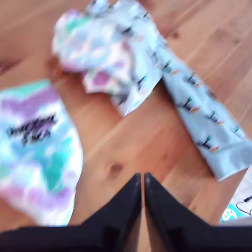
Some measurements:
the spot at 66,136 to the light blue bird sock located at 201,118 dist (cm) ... 18.5
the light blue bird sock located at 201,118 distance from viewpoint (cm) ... 33.0
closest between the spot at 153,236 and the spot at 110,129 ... spot at 153,236
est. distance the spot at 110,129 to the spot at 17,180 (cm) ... 13.4
